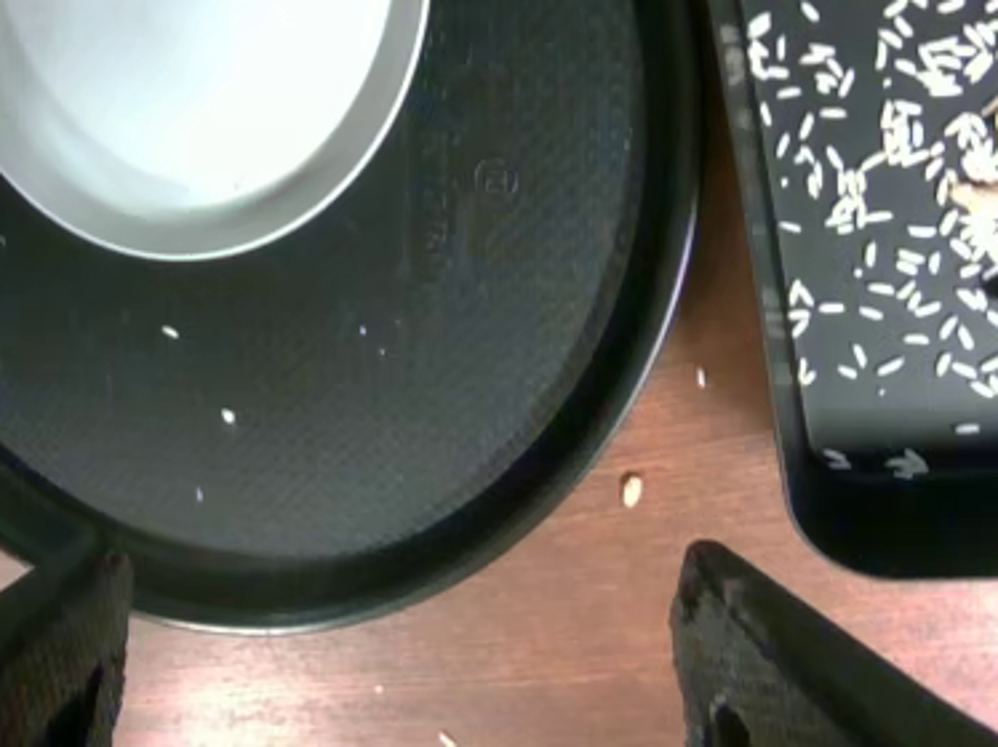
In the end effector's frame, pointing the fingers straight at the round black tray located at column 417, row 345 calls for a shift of 6 millimetres right and 75 millimetres down.
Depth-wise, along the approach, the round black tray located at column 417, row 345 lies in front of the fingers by 183 millimetres.
